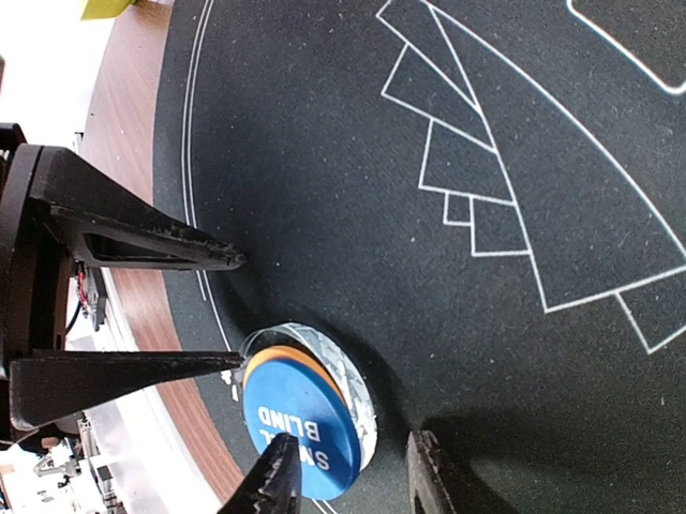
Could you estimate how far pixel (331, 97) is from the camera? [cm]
Around 10.4 centimeters.
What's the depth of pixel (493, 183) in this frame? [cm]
Around 7.6 centimeters.
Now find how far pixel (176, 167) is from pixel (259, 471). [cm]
Around 15.6 centimeters.
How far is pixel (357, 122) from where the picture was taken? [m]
Around 0.099 meters.
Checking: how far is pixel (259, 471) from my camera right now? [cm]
Around 7.0 centimeters.
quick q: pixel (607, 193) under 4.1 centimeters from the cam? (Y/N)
N.
